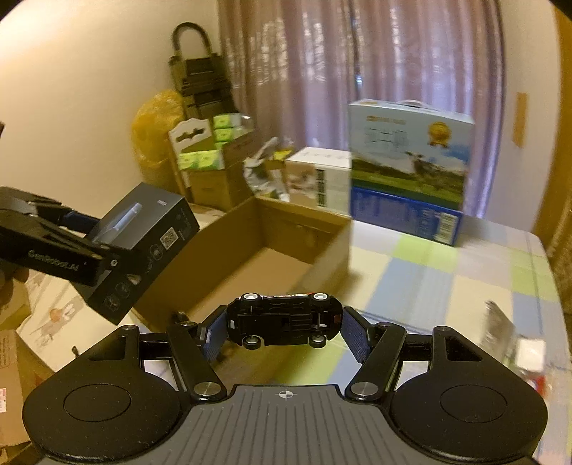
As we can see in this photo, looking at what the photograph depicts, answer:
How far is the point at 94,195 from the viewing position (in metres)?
1.305

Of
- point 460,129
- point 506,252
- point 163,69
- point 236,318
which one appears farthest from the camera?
point 163,69

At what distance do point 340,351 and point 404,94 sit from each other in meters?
1.431

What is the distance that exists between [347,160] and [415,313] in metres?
0.415

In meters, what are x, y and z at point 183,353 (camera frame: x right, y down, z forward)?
(-0.031, 0.032, 0.073)

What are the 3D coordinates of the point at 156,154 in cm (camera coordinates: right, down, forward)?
(-77.6, -55.4, 139.8)

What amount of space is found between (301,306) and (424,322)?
14.24 inches

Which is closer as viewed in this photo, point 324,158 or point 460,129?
point 460,129

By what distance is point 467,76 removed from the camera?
0.933 metres

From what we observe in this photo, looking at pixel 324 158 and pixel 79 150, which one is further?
pixel 79 150

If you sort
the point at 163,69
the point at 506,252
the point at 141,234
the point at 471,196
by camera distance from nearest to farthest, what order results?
the point at 141,234 → the point at 506,252 → the point at 471,196 → the point at 163,69

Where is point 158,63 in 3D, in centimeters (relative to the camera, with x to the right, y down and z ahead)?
(-84.9, -122.1, 131.7)

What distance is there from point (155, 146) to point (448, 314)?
1.596 metres

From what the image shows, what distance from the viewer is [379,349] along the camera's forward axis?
0.249 feet

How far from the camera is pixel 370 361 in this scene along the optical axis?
0.070 m

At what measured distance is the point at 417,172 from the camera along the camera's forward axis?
510mm

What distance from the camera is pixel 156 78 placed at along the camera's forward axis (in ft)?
4.448

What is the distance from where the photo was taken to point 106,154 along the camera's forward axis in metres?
1.284

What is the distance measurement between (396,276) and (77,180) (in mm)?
1655

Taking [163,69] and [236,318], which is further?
[163,69]

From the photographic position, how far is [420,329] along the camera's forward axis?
387 millimetres

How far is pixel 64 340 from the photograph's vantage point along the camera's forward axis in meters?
0.706

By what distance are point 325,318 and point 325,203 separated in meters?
0.596
